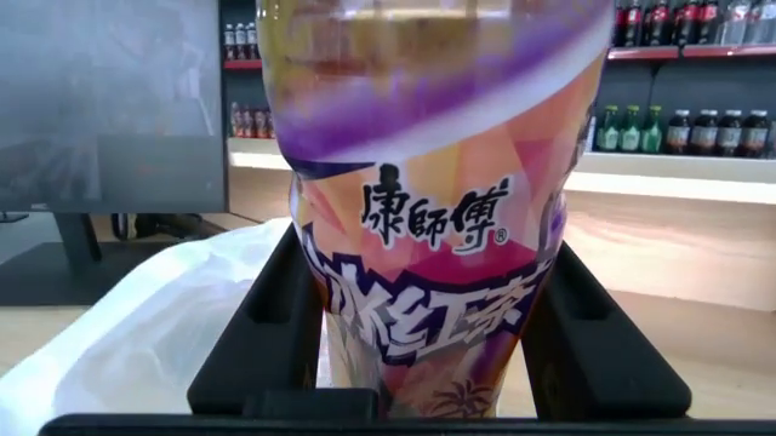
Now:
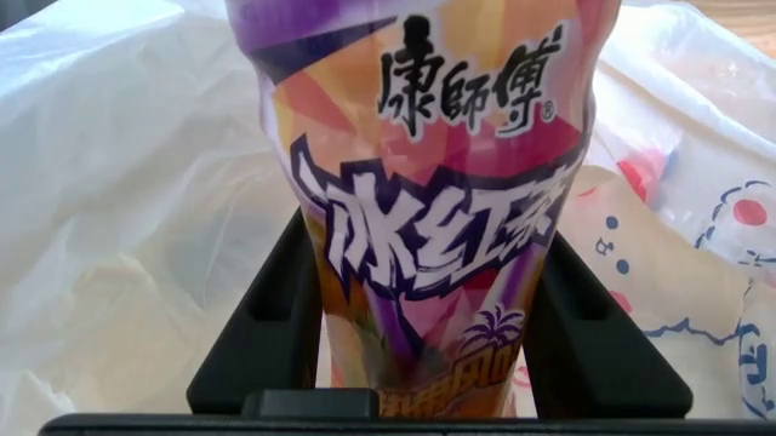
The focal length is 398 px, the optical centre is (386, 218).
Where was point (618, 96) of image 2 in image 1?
hidden
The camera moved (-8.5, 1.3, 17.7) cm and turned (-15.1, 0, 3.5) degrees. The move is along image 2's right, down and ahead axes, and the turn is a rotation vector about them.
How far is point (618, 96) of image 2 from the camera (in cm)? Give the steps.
Match in image 1: hidden, so can't triangulate
Depth by eye ≈ 17.5 cm
